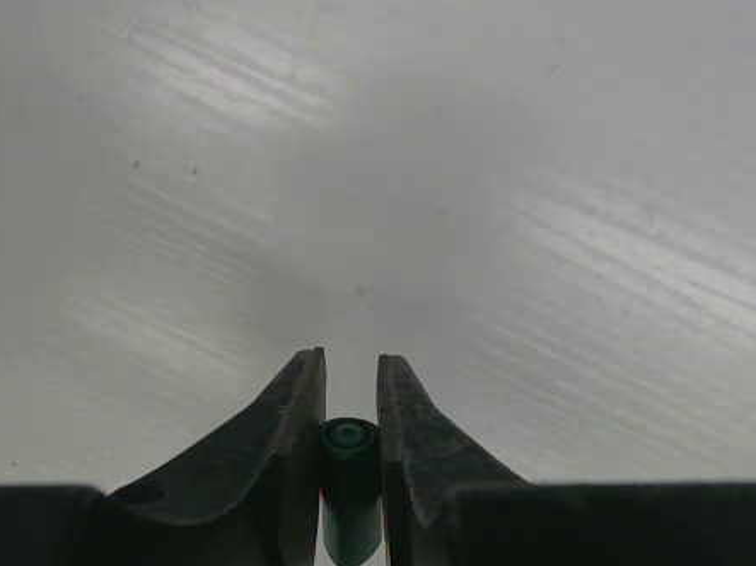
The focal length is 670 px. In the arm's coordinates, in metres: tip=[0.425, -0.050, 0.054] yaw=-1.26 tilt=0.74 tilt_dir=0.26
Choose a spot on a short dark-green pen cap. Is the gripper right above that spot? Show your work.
Short dark-green pen cap: pixel (350, 488)
Spot straight below the gripper: (351, 328)
Gap right in the image ~ -0.001 m
Gap up in the image ~ -0.016 m
Image right, in the arm's axes = (cos(yaw), sin(yaw)) = (cos(-1.26), sin(-1.26)) = (0.306, -0.952)
Image up, in the arm's axes = (-sin(yaw), cos(yaw)) = (0.952, 0.306)
Move = gap right * image right + gap up * image up = -0.001 * (0.306, -0.952) + (-0.016) * (0.952, 0.306) = (-0.016, -0.004) m
Goal = tip + move = (0.425, -0.050) + (-0.016, -0.004) = (0.409, -0.054) m
Distance to move = sqrt((-0.016)**2 + (-0.004)**2) = 0.016 m
Lined up (within 0.02 m)? 0.016 < 0.02, so yes
